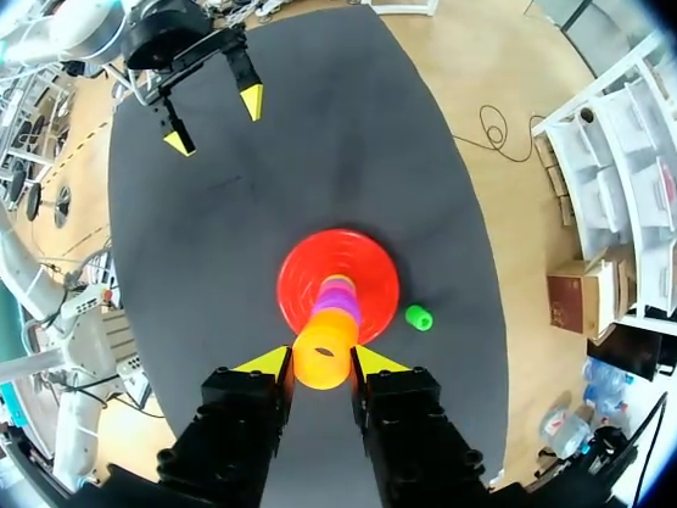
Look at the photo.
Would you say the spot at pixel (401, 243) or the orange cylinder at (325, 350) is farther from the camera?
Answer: It would be the spot at pixel (401, 243).
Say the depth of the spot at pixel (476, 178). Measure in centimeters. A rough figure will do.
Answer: I'd say 107cm.
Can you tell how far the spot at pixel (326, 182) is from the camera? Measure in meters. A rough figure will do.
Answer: Somewhere near 0.37m.
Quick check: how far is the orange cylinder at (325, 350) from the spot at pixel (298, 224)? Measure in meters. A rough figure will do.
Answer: My estimate is 0.28m.
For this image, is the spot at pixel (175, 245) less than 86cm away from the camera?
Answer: yes
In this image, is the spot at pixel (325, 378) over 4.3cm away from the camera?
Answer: yes
